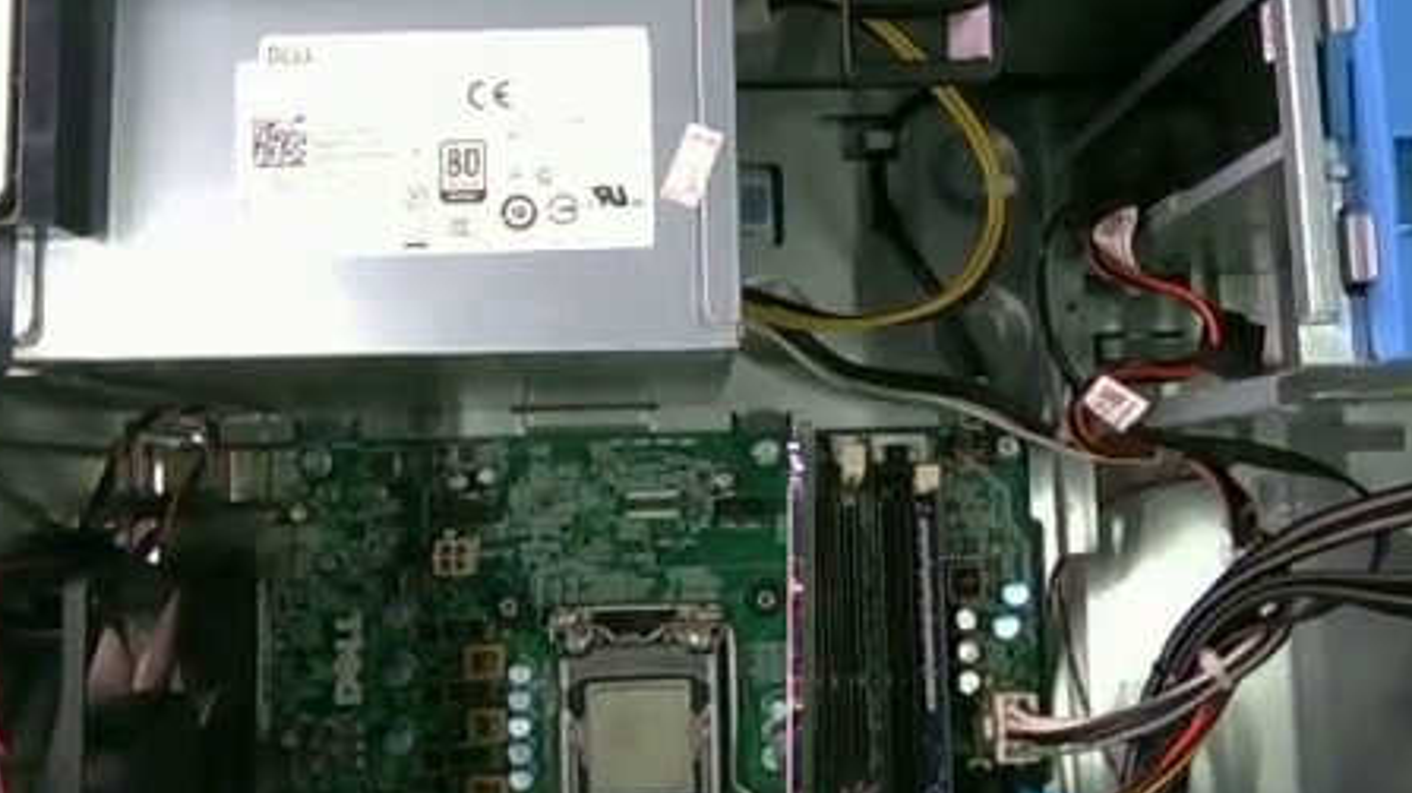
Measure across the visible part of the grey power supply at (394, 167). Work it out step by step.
True size: about 11.6 cm
Opposite edges: (112, 167), (734, 167)
Apparent size = 734 - 112 = 622 px
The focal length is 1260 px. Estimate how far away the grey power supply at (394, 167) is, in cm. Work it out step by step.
Distance = focal length * true size / apparent size = 1260 * 11.6 / 622 = 23.5 cm
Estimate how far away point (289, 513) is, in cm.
36.5
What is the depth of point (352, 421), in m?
0.373
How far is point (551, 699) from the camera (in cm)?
36.1
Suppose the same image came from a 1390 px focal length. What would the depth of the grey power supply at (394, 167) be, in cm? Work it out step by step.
Distance = focal length * true size / apparent size = 1390 * 11.6 / 622 = 25.9 cm
